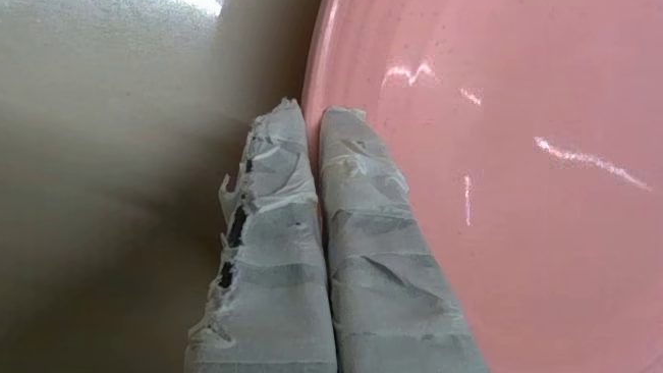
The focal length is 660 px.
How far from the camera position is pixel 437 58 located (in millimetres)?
173

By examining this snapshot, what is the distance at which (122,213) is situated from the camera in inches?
5.27

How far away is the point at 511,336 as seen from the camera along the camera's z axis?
19.9 centimetres

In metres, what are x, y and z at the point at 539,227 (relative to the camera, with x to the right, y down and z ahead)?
(0.059, 0.012, 0.200)

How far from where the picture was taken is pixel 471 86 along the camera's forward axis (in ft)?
0.593

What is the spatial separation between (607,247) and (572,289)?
18 mm

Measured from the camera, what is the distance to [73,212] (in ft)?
0.422

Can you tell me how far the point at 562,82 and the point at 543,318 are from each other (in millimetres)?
69

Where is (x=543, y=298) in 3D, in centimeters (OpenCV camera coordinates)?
(6.1, 3.3, 20.4)

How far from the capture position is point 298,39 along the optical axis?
0.145 meters

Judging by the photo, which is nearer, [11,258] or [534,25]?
[11,258]

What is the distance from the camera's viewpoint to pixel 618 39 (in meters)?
0.198

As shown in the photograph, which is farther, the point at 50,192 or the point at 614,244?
the point at 614,244

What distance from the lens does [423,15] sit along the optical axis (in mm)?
167

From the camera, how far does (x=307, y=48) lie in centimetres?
14.7

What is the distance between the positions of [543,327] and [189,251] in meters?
0.114

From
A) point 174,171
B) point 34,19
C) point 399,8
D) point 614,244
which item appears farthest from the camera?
point 614,244

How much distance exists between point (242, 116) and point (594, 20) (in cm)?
11.0

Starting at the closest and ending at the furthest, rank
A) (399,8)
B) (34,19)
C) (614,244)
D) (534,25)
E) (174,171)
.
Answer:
1. (34,19)
2. (174,171)
3. (399,8)
4. (534,25)
5. (614,244)

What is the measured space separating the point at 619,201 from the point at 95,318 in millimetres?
158

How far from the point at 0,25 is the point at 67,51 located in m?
0.013

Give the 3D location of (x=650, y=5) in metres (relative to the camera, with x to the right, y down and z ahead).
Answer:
(0.091, -0.052, 0.200)

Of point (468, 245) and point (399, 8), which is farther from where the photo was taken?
point (468, 245)
